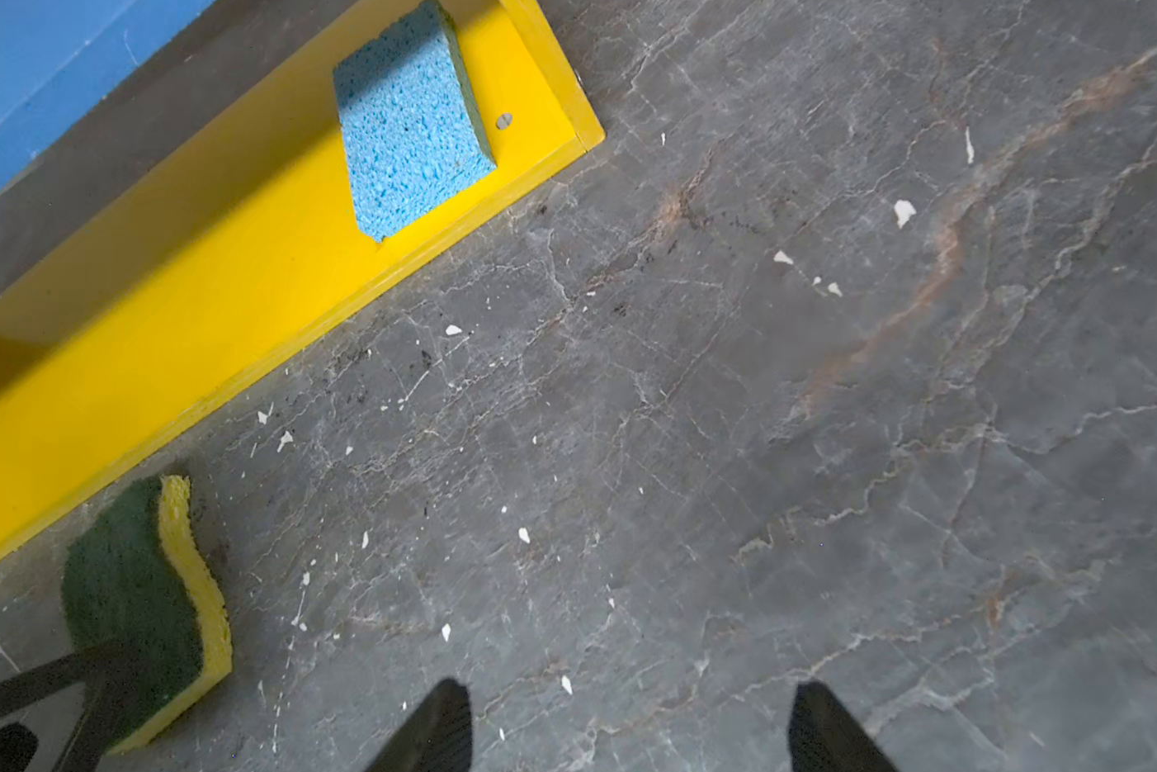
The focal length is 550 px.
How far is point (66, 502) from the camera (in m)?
0.330
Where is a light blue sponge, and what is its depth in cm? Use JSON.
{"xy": [415, 142], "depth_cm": 28.3}
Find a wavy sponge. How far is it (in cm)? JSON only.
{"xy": [140, 592], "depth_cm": 26.8}
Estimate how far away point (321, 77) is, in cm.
35.5
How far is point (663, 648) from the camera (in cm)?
20.4
